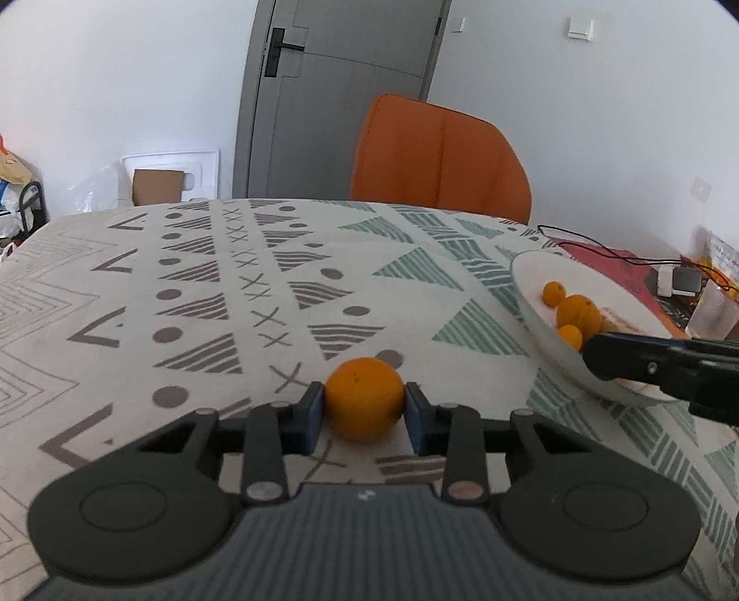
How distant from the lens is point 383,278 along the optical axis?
0.28 m

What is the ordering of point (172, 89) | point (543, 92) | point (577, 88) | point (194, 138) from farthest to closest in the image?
point (194, 138) → point (172, 89) → point (543, 92) → point (577, 88)

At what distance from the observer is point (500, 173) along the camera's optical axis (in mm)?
733

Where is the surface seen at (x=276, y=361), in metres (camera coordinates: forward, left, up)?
(0.179, 0.048, -0.028)

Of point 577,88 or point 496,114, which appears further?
point 496,114

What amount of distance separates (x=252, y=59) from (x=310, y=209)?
1.24m

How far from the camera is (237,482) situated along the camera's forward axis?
121 millimetres

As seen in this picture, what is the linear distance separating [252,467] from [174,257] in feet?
0.76

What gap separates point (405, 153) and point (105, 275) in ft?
1.92

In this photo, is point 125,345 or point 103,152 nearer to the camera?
point 125,345

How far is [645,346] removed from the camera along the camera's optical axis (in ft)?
0.35

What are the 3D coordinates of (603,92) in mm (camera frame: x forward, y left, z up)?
(671, -693, 633)

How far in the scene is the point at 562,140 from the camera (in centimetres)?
85.8

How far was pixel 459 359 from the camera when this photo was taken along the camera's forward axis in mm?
215

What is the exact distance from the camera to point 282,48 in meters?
1.11

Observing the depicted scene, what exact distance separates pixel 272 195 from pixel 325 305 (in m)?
1.45

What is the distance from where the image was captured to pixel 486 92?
1118mm

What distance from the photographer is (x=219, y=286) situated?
225mm

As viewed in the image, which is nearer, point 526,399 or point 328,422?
point 328,422

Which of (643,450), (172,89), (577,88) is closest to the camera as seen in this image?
(643,450)

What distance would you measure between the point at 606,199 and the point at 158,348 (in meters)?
1.04

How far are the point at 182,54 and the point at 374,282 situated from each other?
145.0cm

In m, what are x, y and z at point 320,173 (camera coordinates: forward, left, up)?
(1.536, 0.219, 0.644)
